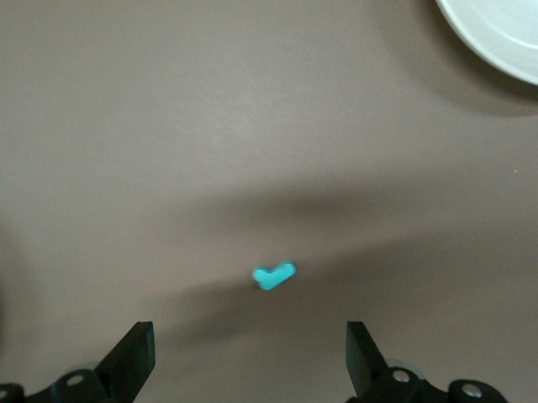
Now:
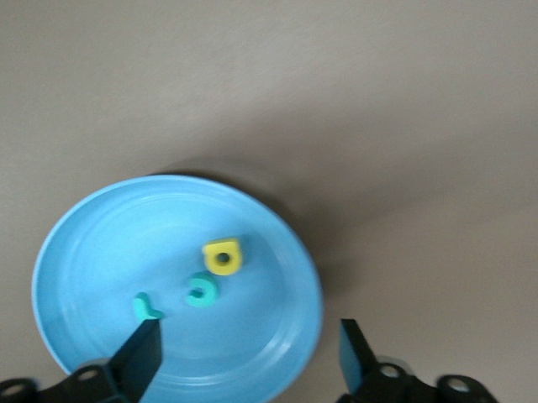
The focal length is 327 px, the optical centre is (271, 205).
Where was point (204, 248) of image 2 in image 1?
out of view
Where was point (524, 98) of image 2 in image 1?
[206, 149]
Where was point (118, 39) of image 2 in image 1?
out of view
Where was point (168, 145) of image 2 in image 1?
out of view
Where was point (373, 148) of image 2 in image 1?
[56, 177]
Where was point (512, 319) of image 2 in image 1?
[218, 389]
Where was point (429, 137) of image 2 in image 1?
[112, 174]
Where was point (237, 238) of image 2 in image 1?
out of view
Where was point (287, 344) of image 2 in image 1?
out of view
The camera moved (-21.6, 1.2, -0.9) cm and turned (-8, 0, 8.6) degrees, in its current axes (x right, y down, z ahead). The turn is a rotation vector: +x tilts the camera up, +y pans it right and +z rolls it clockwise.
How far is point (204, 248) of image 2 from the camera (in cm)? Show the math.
Match in image 1: out of view, so can't triangulate
Depth by eye ~ 22.8 cm
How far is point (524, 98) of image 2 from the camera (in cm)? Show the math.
Match in image 1: (206, 149)
Lens distortion: small
With the camera's turn undone = (206, 149) rotated by (8, 0, -8.6) degrees = (193, 112)
Parallax in x = 193 - 524 = -331 px
Pixels from centre = 193 - 271 = -78 px
Depth = (focal length * move right - pixels from centre * move ahead) / parallax = (327 * (-21.6) - (-78) * (-0.9)) / (-331) = (-7063.2 - 70.2) / (-331) = -7133.4 / (-331) = 21.6 cm
